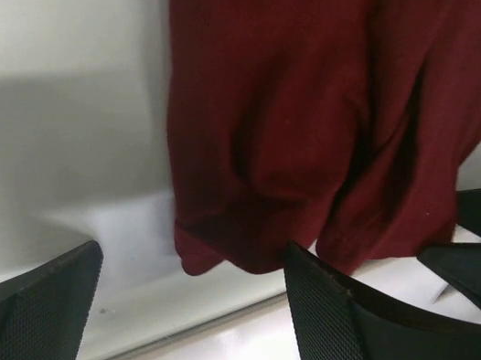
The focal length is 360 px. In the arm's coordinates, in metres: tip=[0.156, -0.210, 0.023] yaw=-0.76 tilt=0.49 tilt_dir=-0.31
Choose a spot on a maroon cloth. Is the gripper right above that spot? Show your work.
Maroon cloth: pixel (332, 103)
Going straight down, the gripper lands at: (184, 239)
Error right in the picture ≈ 0.064 m
Error up in the picture ≈ 0.049 m
Picture right, in the arm's axes = (cos(yaw), sin(yaw)) = (cos(-0.76), sin(-0.76)) = (0.725, -0.689)
Picture up, in the arm's axes = (-sin(yaw), cos(yaw)) = (0.689, 0.725)
Move = error right * picture right + error up * picture up = 0.064 * (0.725, -0.689) + 0.049 * (0.689, 0.725) = (0.080, -0.009) m
New position = tip + move = (0.156, -0.210) + (0.080, -0.009) = (0.236, -0.219) m
Length of the move = sqrt(0.080^2 + (-0.009)^2) = 0.081 m
Lined up (within 0.02 m)? 0.081 >= 0.02, so no
